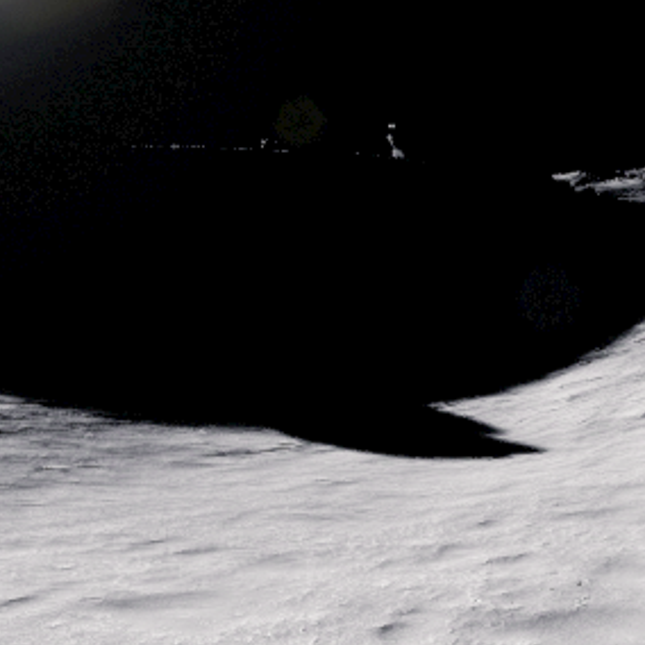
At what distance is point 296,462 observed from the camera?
18.5 metres

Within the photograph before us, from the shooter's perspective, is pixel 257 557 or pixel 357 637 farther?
pixel 257 557

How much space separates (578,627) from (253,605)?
3.26 meters

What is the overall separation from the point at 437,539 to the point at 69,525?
19.7ft

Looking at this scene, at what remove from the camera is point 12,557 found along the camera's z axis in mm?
10609

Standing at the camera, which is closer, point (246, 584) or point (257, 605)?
point (257, 605)

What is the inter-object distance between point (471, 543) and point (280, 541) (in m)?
2.70

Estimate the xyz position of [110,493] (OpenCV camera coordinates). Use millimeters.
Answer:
(-3963, 3135, 15484)

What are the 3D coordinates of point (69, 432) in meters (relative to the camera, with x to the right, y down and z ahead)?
(-6.85, 2.81, 22.11)

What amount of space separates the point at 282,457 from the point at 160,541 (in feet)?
27.0

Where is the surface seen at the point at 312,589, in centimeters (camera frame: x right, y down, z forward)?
(-3, 274, 842)

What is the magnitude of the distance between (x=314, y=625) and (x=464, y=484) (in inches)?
290

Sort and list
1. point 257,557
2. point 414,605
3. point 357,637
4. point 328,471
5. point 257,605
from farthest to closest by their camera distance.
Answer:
point 328,471 → point 257,557 → point 257,605 → point 414,605 → point 357,637

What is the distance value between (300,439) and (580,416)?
8.01 m

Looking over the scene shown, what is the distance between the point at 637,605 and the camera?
6.84 metres

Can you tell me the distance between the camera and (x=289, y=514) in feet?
41.3

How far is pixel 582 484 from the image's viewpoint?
41.2 feet

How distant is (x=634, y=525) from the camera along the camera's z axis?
958 cm

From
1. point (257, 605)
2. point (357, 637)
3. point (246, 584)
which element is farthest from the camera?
point (246, 584)

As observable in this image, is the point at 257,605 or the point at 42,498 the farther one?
the point at 42,498

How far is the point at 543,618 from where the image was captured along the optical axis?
6.77 metres

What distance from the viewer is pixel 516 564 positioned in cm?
844

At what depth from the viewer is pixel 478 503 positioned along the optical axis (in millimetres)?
12160
